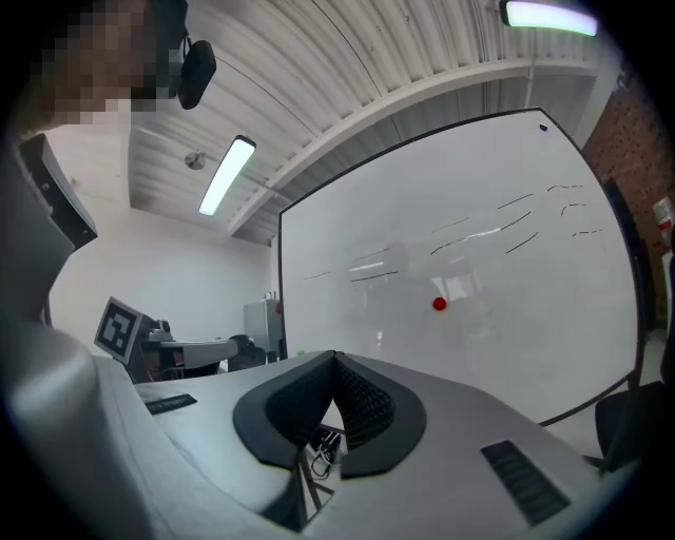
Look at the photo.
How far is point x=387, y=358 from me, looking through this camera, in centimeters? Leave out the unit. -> 44.1
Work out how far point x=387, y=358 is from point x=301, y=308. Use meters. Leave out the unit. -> 0.394
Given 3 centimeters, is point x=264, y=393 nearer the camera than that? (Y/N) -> N
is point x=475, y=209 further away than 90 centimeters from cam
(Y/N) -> N
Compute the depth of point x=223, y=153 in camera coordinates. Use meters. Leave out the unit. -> 1.533
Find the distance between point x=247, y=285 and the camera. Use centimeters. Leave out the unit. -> 309.2
